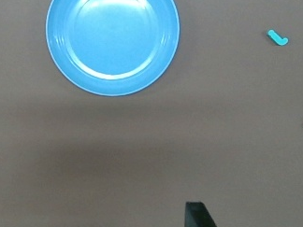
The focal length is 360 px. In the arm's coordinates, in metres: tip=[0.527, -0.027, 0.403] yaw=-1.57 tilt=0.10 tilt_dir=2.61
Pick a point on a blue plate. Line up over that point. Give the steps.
Blue plate: pixel (112, 28)
Where the gripper would land: (108, 69)
Offset right in the image ≈ 0.008 m
Offset up in the image ≈ 0.061 m
Image right, in the arm's axes = (cos(yaw), sin(yaw)) = (cos(-1.57), sin(-1.57)) = (0.001, -1.000)
Image up, in the arm's axes = (-sin(yaw), cos(yaw)) = (1.000, 0.001)
Move = offset right · image right + offset up · image up = 0.008 · (0.001, -1.000) + 0.061 · (1.000, 0.001) = (0.061, -0.008) m
New position = tip + move = (0.527, -0.027) + (0.061, -0.008) = (0.588, -0.035) m
Length of the move = √(0.061² + (-0.008)²) = 0.062 m
Lined up before the move (within 0.02 m)? 0.062 ≥ 0.02, so no
